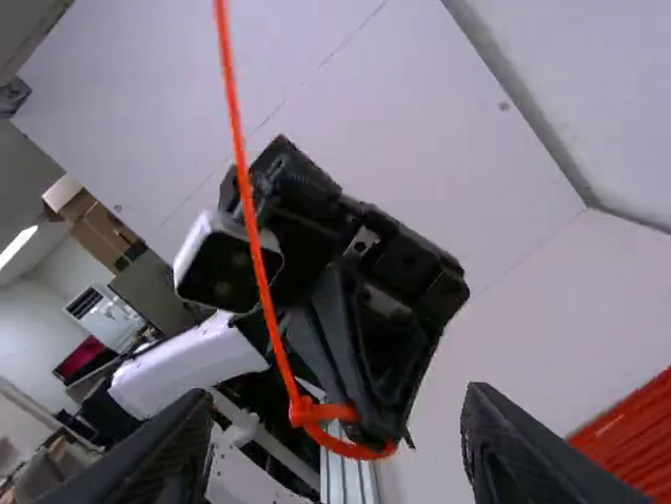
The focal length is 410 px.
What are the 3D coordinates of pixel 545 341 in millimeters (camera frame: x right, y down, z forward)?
(369, 157, 720)

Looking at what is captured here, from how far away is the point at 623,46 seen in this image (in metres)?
0.53

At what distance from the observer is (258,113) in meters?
0.82

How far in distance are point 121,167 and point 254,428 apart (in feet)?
2.77

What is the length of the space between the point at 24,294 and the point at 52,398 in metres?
1.36

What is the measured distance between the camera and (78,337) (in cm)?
508.0

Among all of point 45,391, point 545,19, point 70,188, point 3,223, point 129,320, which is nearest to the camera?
point 545,19

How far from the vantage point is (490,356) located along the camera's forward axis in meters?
0.79

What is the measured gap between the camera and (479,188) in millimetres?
889

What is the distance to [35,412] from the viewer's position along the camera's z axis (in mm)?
3342

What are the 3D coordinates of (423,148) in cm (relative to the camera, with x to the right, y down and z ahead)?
(18.3, -21.5, 85.7)

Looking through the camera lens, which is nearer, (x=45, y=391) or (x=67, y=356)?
(x=45, y=391)

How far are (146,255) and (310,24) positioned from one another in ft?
4.74

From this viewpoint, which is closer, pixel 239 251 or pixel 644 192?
pixel 239 251

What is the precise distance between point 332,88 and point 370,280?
2.294ft

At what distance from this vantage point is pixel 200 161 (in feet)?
2.77

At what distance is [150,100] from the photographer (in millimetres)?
805

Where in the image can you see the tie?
(245,209)
